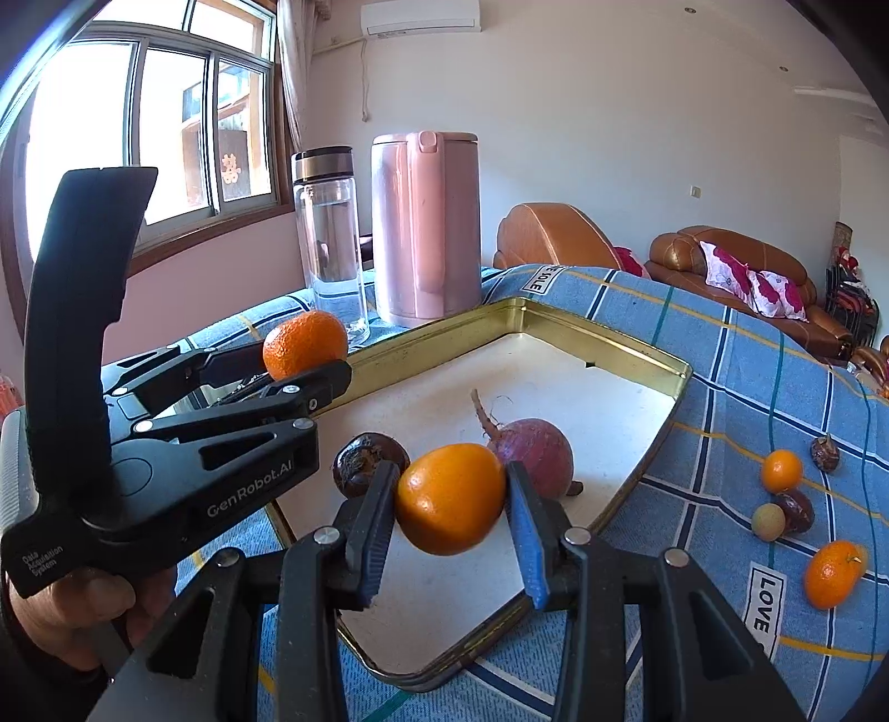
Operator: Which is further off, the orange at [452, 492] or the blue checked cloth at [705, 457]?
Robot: the blue checked cloth
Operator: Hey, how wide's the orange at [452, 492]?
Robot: about 0.038 m
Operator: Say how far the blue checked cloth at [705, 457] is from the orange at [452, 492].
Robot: about 0.223 m
